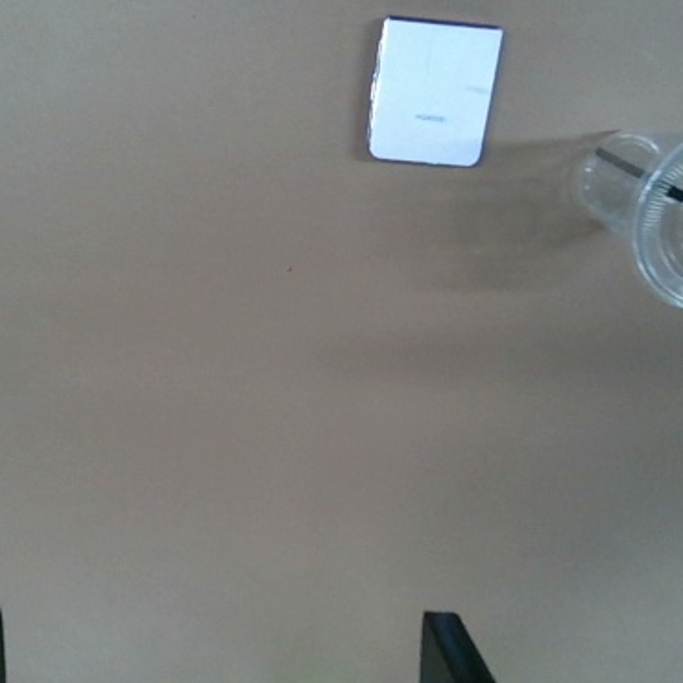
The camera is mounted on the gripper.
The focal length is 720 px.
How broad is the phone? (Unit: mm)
78 mm
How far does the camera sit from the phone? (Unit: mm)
461 mm
